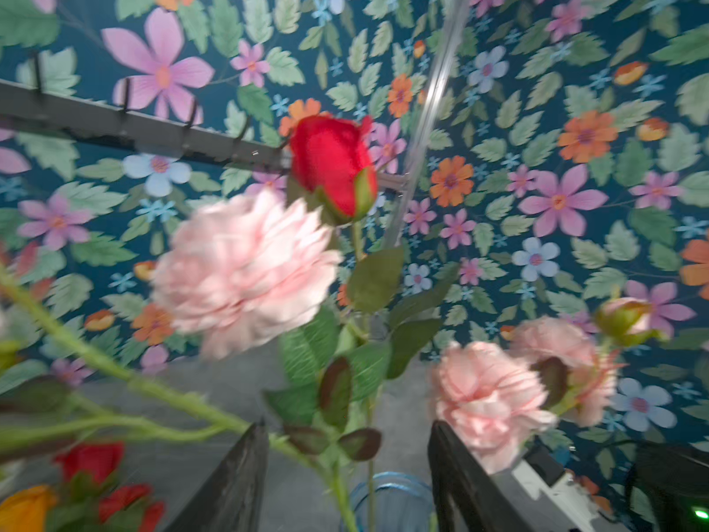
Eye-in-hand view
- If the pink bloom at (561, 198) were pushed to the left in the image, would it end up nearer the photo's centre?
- yes
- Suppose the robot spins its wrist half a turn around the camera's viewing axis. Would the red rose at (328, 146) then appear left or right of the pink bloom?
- right
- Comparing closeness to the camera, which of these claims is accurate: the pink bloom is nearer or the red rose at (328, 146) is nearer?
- the red rose is nearer
